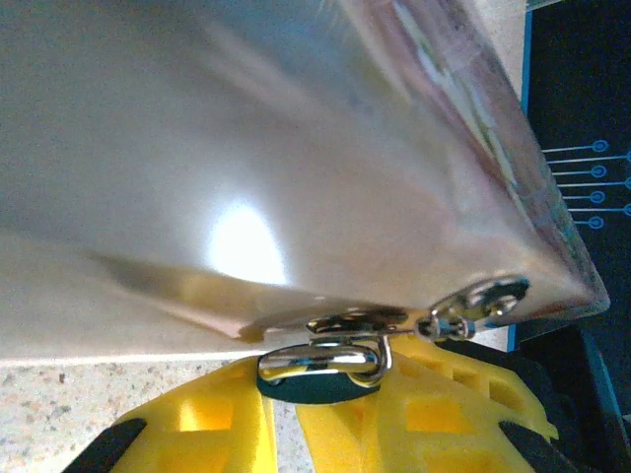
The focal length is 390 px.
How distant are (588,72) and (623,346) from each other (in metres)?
0.397

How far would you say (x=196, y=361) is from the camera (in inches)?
7.07

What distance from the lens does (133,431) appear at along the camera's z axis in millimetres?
59

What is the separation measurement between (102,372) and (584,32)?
2.427ft

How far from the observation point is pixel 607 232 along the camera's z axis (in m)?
0.538

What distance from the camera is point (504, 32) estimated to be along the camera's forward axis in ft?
1.589

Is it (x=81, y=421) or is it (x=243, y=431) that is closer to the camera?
(x=243, y=431)

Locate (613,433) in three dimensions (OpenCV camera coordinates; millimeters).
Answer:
(91, 60, 116)

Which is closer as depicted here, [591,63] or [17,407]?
[17,407]

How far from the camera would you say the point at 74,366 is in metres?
0.141

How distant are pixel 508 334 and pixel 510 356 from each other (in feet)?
1.665

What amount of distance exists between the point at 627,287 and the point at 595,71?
315 mm

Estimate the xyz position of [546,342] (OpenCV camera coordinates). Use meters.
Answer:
(0.087, 0.040, 0.142)

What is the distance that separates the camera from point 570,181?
0.571 m

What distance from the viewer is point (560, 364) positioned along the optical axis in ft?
0.438

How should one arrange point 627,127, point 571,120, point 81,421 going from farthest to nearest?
point 571,120, point 627,127, point 81,421

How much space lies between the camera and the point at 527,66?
606mm

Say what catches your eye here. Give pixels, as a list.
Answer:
- padlock (315,380)
